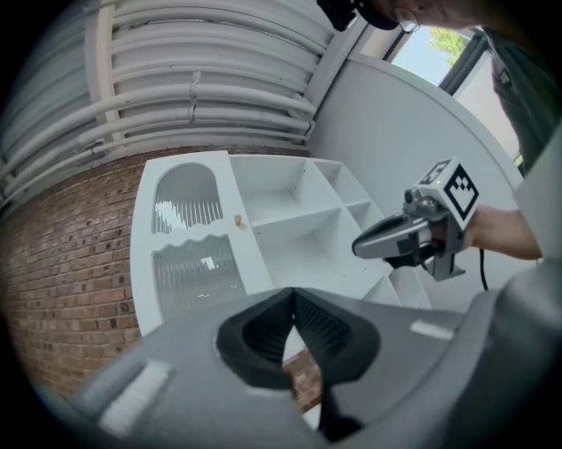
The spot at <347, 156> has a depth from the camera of 1.042 m.
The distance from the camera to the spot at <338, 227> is 0.565 m.
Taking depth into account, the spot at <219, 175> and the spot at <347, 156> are 1.122 m apart.
